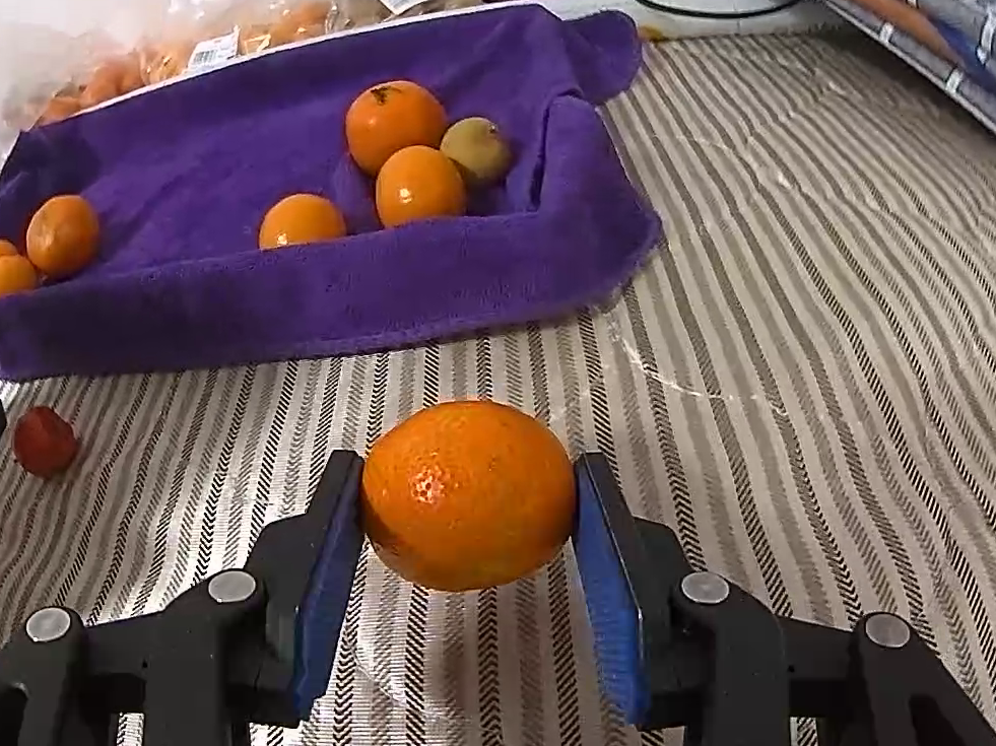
Wider than 9.1 cm? I mean the orange at x=469, y=487. Yes or no?

no

Compute the norm of the vector from the purple towel at x=182, y=166 to the orange at x=469, y=487. Use cm. No need to be exact.

30 cm

Can you tell me which is farther away, the purple towel or the orange at x=469, y=487?

the purple towel

